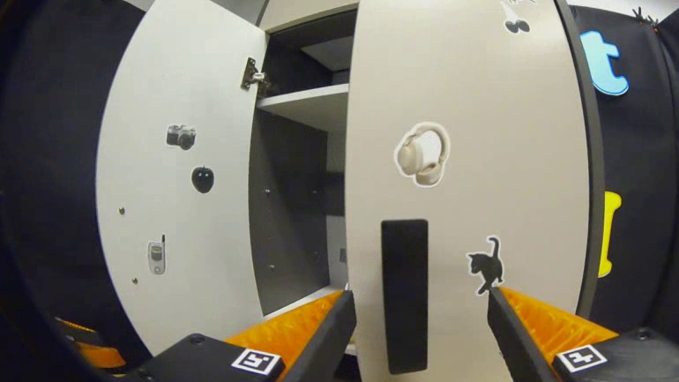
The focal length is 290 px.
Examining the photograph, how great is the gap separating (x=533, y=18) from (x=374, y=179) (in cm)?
29.1

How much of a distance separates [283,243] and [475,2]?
0.539 meters

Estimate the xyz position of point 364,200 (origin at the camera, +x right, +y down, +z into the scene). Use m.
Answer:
(0.020, 0.009, 0.225)

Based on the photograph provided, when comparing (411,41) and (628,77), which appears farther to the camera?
(628,77)

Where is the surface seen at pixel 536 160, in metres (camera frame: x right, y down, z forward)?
(0.185, -0.031, 0.218)

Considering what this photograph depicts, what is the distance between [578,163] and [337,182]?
533 millimetres

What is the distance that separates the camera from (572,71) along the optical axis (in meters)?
0.208

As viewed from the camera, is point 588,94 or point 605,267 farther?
point 605,267

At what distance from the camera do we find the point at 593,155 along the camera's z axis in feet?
0.677

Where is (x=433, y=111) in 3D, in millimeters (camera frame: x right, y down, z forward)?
(78, -77, 222)

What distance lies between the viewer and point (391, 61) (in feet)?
0.724

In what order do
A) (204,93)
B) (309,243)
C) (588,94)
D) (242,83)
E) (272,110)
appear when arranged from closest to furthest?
(588,94)
(204,93)
(242,83)
(272,110)
(309,243)

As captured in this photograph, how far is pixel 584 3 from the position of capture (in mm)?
515

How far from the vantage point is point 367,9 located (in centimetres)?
21.8

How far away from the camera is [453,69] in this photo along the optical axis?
0.722 feet

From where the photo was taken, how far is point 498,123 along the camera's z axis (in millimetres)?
220

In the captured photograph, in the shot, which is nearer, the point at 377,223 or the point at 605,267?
the point at 377,223

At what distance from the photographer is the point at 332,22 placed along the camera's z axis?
406mm

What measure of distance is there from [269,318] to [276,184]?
28.4 cm

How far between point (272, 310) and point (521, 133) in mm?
517

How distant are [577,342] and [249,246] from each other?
1.497 feet

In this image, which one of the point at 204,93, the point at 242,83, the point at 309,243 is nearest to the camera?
the point at 204,93

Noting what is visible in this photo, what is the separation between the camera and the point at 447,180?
22.4 cm
